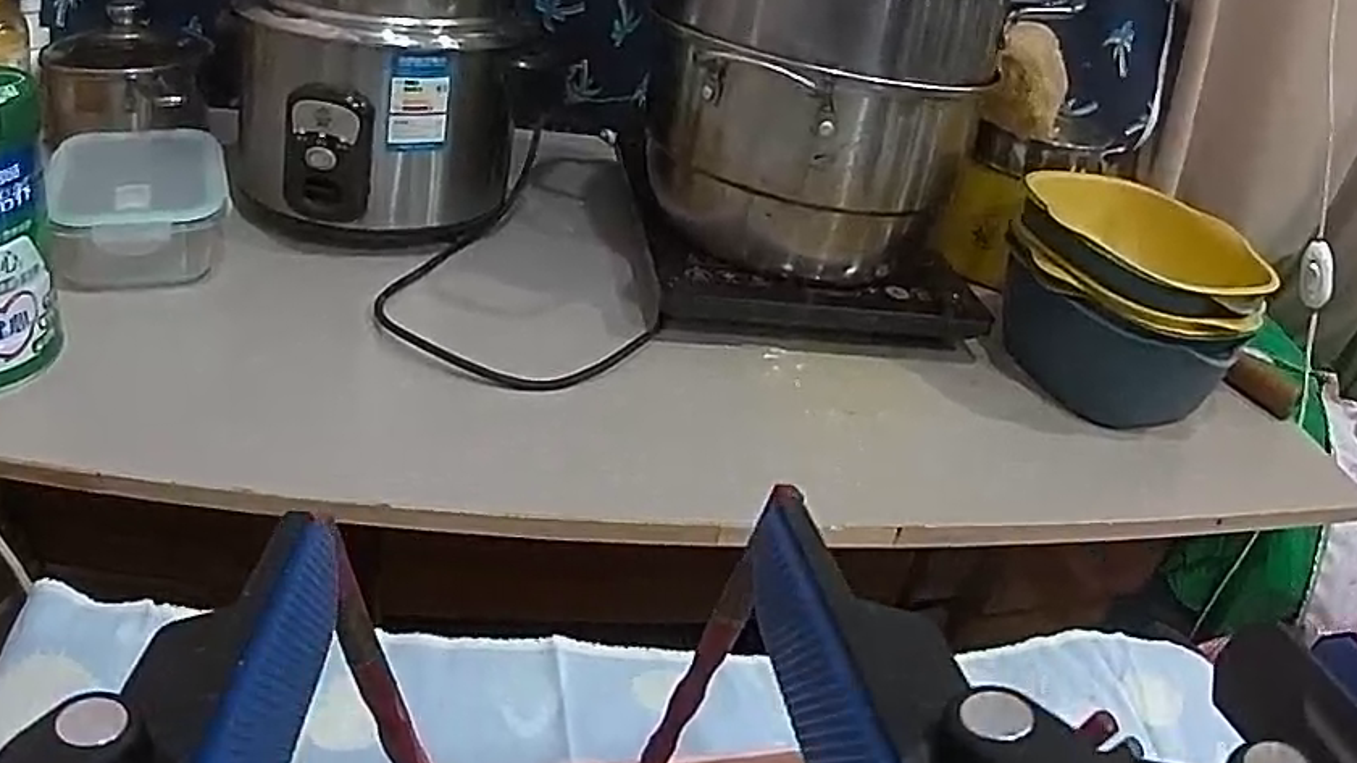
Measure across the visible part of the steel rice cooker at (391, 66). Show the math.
Real span ~ 22.7 cm
Endpoints: (242, 65), (519, 68)
Apparent span = sqrt((519 - 242)**2 + (68 - 65)**2) = 277 px
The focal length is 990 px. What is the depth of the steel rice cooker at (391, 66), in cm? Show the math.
Depth = focal length * real span / apparent span = 990 * 22.7 / 277 = 81.1 cm
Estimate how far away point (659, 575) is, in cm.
65.5
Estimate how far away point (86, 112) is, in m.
0.882
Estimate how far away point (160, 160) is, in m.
0.781
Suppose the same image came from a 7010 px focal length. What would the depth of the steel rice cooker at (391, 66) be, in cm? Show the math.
Depth = focal length * real span / apparent span = 7010 * 22.7 / 277 = 574.5 cm
